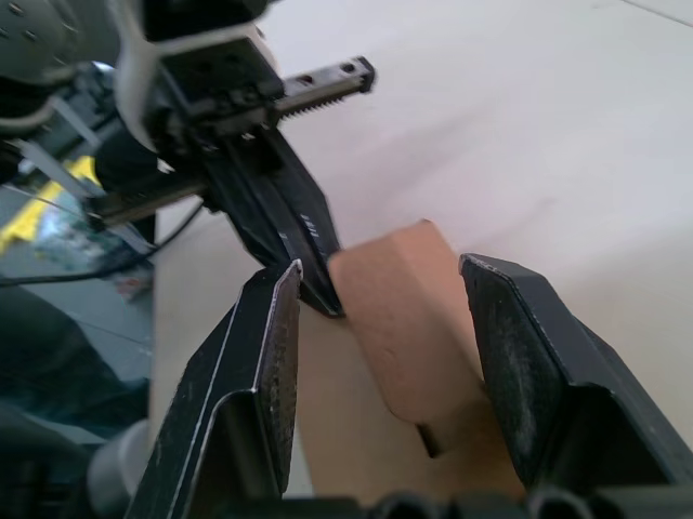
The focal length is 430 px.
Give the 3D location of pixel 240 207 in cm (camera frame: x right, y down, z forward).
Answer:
(-3.3, -1.7, 14.2)

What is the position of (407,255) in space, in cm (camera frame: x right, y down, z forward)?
(2.0, -0.1, 12.4)

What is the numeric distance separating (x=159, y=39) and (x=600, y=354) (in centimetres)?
14.6

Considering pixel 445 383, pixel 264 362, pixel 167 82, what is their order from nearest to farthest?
pixel 264 362, pixel 445 383, pixel 167 82

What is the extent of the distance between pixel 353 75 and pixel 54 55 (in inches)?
5.51

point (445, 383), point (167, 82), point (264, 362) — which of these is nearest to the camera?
point (264, 362)

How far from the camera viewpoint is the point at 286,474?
0.239ft

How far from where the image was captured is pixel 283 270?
0.287ft

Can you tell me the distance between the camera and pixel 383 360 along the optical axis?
109 mm

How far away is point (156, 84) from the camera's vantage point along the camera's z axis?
0.472 feet

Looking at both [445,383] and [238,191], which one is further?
[238,191]

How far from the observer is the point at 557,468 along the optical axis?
0.06 meters

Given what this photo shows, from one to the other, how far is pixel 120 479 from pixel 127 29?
34.0cm

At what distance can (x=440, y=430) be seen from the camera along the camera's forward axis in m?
0.10

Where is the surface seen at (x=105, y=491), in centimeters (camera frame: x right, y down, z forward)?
(-18.9, 18.8, 33.8)

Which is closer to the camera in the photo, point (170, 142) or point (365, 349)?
point (365, 349)

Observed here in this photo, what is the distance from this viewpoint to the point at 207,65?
0.14 metres

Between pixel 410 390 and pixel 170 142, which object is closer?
pixel 410 390

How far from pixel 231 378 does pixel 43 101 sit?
0.24m

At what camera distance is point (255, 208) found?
0.462 feet

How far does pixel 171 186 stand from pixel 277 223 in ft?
0.17

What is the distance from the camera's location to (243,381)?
0.200ft
